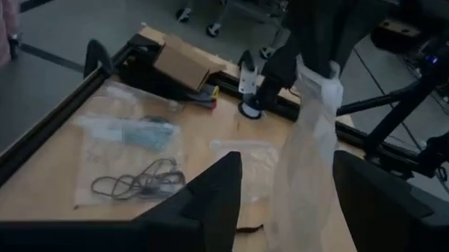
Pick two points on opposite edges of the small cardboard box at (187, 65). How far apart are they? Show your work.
True span ≈ 10.6 cm
Edges: (161, 49), (207, 77)
Apparent span = √((207 − 161)² + (77 − 49)²) = 54 px
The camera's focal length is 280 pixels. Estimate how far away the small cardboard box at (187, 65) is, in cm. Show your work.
Distance = focal length × true span / apparent span = 280 × 10.6 / 54 = 55.0 cm
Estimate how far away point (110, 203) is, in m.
0.394
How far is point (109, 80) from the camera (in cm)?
57.5
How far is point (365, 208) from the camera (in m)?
0.082
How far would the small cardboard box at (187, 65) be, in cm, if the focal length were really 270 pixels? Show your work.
Distance = focal length × true span / apparent span = 270 × 10.6 / 54 = 53.0 cm
